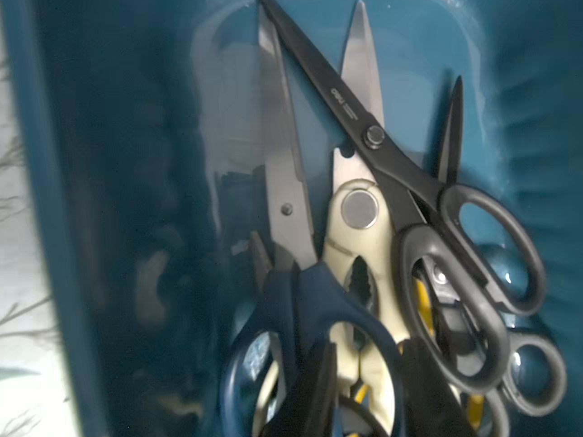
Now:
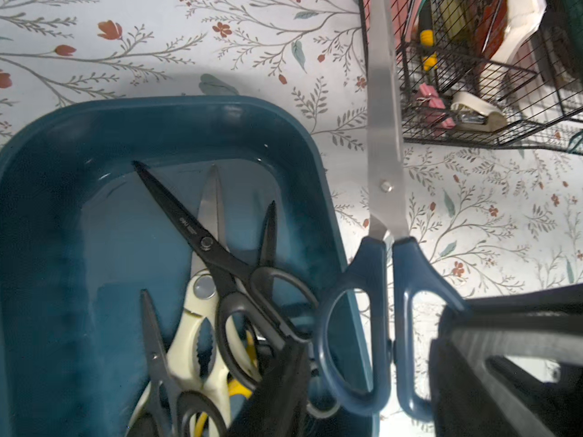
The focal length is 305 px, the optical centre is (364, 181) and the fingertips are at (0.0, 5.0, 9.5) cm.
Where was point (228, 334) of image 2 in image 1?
[412, 290]
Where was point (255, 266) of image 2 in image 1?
[443, 183]
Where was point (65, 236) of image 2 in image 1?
[172, 86]
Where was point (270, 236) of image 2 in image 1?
[454, 134]
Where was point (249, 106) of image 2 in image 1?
out of view
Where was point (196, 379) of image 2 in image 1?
[352, 353]
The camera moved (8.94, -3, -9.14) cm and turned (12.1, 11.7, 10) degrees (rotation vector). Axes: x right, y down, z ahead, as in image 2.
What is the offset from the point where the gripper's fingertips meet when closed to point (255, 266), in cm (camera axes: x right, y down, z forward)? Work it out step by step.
Match in image 1: (443, 183)
Lens distortion: small
Corrected for the turn = (443, 183) rotated by (-12.1, -11.7, -10) degrees = (385, 239)
Disparity in x = 385 − 255 = 130 px
Pixels from centre = 385 − 364 = 21 px
Depth = (focal length × move right − pixels from centre × move ahead) ÷ disparity = (305 × 8.94 − 21 × (-9.14)) ÷ 130 = (2726.7 − (-191.94)) ÷ 130 = 2918.64 ÷ 130 = 22.5 cm
Right of the camera ≈ -8.1 cm
Down from the camera ≈ 5.9 cm
From the fingertips = (right, down, depth) − fingertips = (-8.1, 5.9, 22.5) − (0.0, 5.0, 9.5) = (-8.1, 0.9, 13.0) cm
Would the fingertips close on that exact spot? no
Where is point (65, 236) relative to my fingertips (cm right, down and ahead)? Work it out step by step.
Match in image 1: (172, 86)
Lens distortion: small, but non-square pixels can throw off triangulation
Depth ≈ 18.5 cm
Right of the camera ≈ -18.2 cm
Down from the camera ≈ 3.1 cm
From the fingertips = (right, down, depth) − fingertips = (-18.2, 3.1, 18.5) − (0.0, 5.0, 9.5) = (-18.2, -1.9, 9.0) cm
Would the fingertips close on that exact spot? no
